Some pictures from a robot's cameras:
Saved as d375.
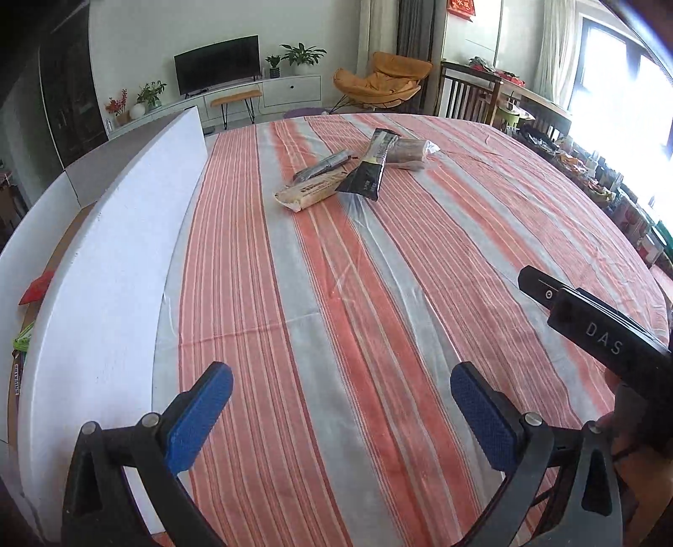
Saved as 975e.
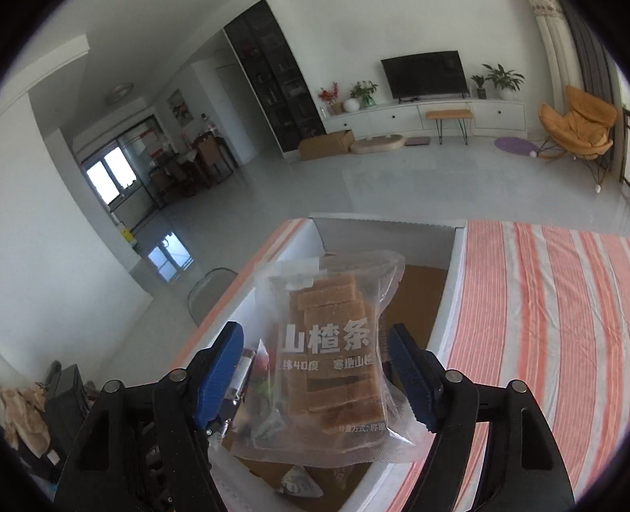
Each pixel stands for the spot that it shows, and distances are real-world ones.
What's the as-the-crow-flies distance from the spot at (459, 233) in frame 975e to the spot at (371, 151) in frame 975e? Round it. The segment joining the spot at (459, 233) in frame 975e and the spot at (371, 151) in frame 975e has a length of 238 cm.
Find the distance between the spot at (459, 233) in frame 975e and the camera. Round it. In camera coordinates, the spot at (459, 233) in frame 975e has a depth of 32 cm.
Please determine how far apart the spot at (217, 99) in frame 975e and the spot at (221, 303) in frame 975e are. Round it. As the crow flies, the spot at (217, 99) in frame 975e to the spot at (221, 303) in frame 975e is 417 cm.
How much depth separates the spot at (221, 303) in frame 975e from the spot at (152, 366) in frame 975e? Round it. The depth of the spot at (152, 366) in frame 975e exceeds that of the spot at (221, 303) in frame 975e by 73 cm.
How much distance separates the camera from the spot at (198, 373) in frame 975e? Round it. The spot at (198, 373) in frame 975e appears at a camera distance of 7 cm.
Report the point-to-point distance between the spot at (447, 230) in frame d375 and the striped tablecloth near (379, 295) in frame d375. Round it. The vector from the spot at (447, 230) in frame d375 to the striped tablecloth near (379, 295) in frame d375 has a length of 12 cm.
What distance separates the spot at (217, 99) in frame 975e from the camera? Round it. The photo places the spot at (217, 99) in frame 975e at a depth of 333 cm.
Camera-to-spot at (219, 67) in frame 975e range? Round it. The spot at (219, 67) in frame 975e is at a depth of 308 cm.
